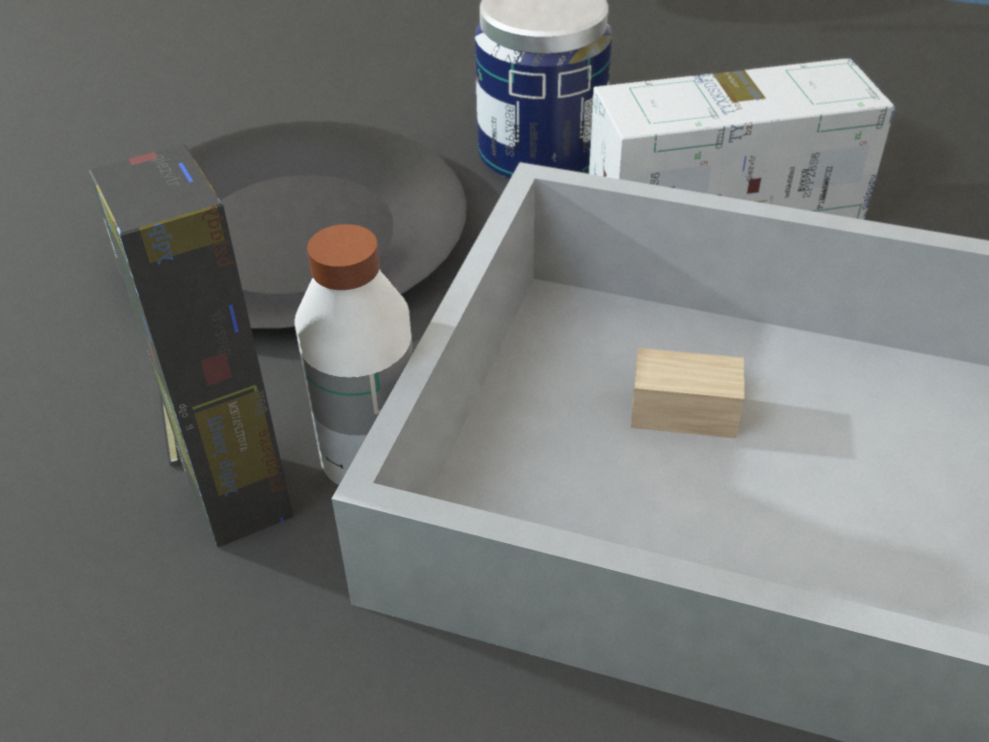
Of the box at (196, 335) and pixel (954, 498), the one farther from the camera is pixel (954, 498).
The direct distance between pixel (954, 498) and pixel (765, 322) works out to 148 mm.
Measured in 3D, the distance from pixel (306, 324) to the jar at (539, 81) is 275 mm.
